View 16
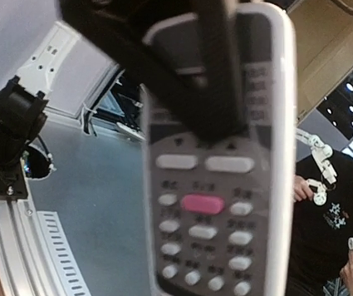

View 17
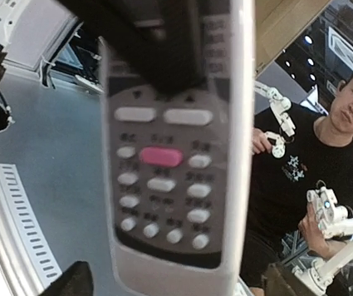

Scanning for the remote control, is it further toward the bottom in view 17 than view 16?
No.

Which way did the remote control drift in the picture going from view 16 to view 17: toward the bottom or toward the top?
Toward the top.

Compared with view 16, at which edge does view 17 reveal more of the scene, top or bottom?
Bottom.

